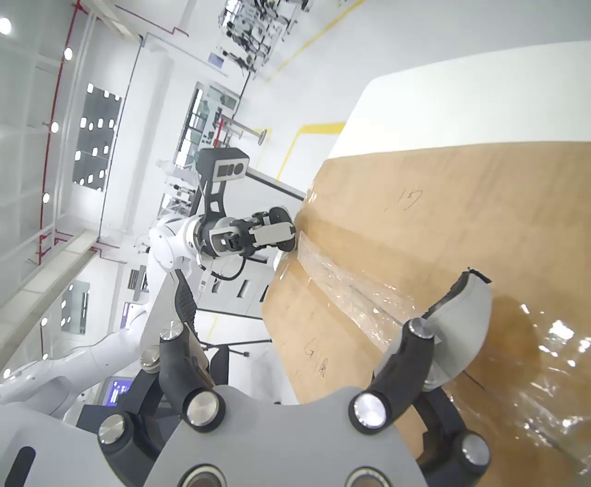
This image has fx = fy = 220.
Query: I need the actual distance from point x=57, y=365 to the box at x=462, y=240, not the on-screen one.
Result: 718 mm.
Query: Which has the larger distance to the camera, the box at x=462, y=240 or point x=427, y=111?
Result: Point x=427, y=111.
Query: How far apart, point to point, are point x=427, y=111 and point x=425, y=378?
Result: 480 mm.
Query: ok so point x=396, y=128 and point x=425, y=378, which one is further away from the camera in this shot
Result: Point x=396, y=128.
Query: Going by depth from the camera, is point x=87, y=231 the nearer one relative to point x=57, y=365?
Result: Nope.
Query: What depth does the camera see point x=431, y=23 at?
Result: 1205 mm.
